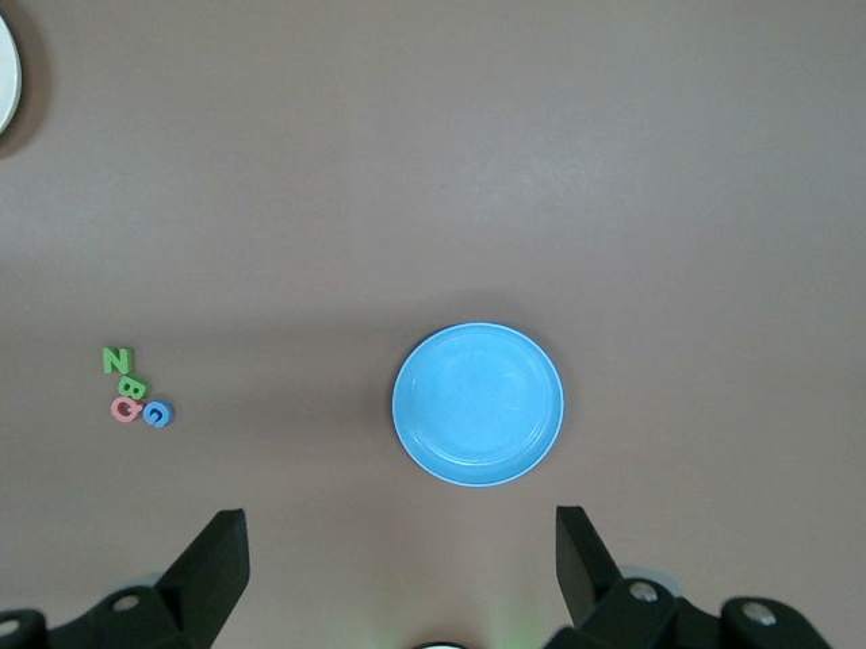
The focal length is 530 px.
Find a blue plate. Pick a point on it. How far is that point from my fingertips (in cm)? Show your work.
Where the fingertips would meet: at (401, 517), depth ~ 16.4 cm
Blue plate: at (479, 403), depth ~ 62.3 cm
Ahead = object depth - fingertip depth = 62.3 - 16.4 = 45.9 cm
Right of the fingertips ~ 6.2 cm
Down from the fingertips ~ 3.2 cm
Distance = sqrt(ahead**2 + right**2 + down**2) = sqrt(45.9**2 + 6.2**2 + 3.2**2) = 46.4 cm
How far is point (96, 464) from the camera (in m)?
0.653
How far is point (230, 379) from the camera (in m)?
0.630
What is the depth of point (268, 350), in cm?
62.3
